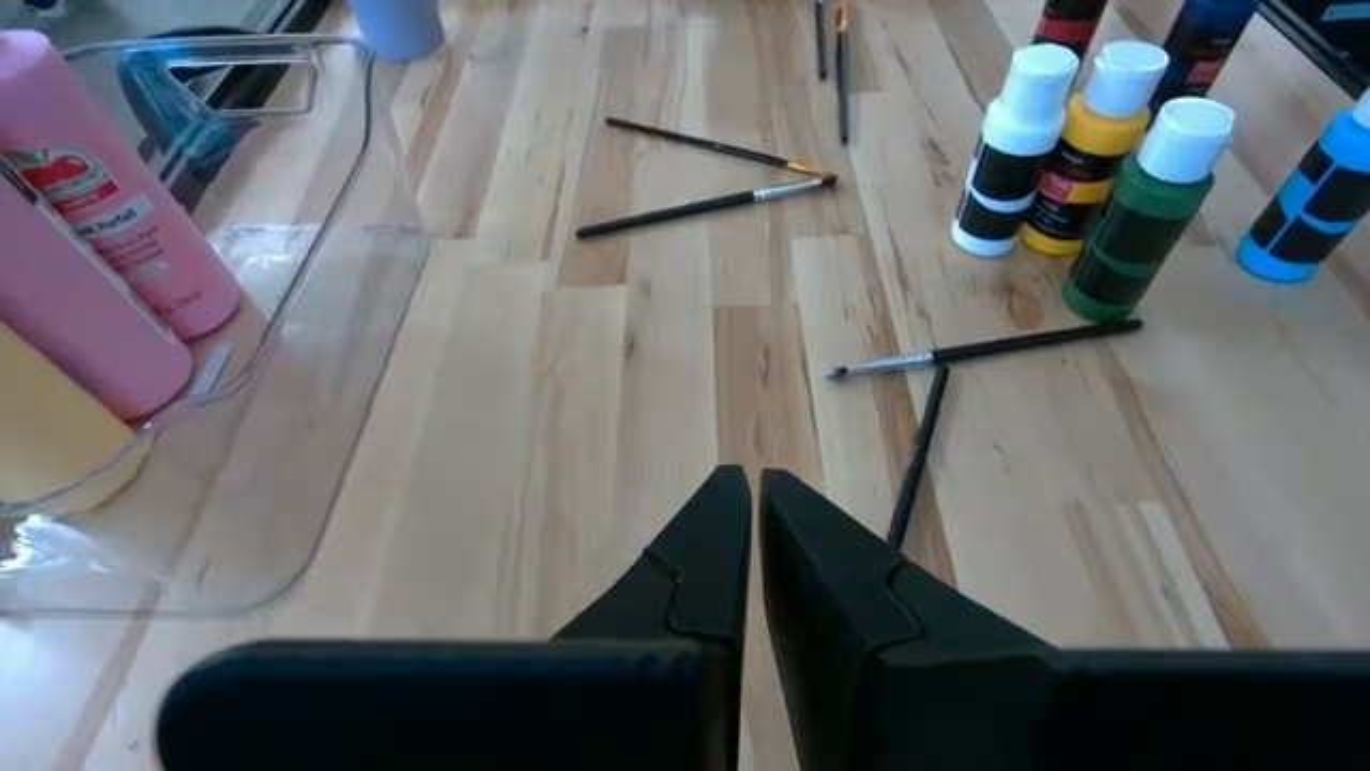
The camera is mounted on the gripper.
the white cap at (1186,142)_width = 25 millimeters
